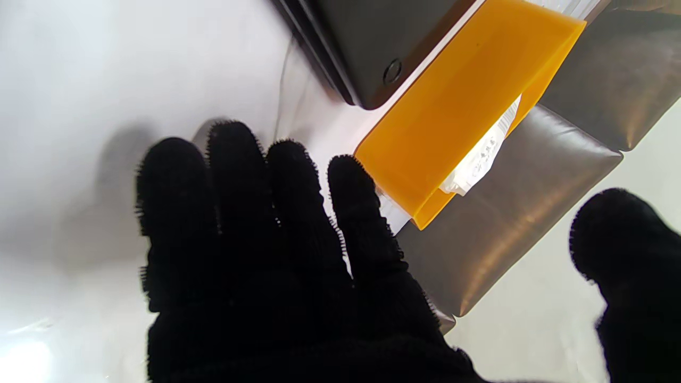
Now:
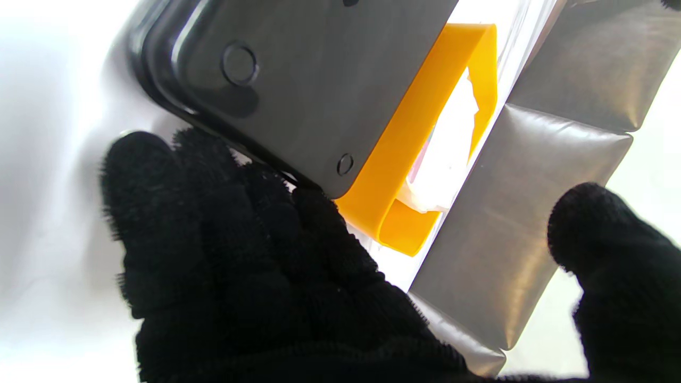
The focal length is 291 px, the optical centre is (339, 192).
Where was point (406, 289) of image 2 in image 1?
hidden
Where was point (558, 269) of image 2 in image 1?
[522, 258]
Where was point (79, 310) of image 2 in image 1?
[128, 242]
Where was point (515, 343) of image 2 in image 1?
[467, 312]
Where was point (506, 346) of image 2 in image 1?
[459, 313]
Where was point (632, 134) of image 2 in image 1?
[623, 153]
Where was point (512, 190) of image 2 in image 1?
[502, 180]
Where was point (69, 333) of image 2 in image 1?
[114, 262]
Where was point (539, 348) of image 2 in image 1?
[486, 320]
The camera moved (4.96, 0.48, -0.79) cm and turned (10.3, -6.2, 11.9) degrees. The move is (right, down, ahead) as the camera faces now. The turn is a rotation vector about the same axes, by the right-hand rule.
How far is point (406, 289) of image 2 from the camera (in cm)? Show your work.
Match in image 1: hidden, so can't triangulate
Estimated depth ~ 53.6 cm
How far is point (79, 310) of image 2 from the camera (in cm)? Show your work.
Match in image 1: (128, 242)
Lens distortion: small
With the camera's turn undone = (128, 242) rotated by (-10.3, 6.2, -11.9) degrees = (181, 332)
Disparity in x = 181 - 79 = 102 px
Pixels from centre = 181 - 339 = -158 px
Depth = (focal length * move right - pixels from centre * move ahead) / disparity = (291 * 4.96 - (-158) * (-0.79)) / 102 = (1443.36 - 124.82) / 102 = 1318.54 / 102 = 12.9 cm
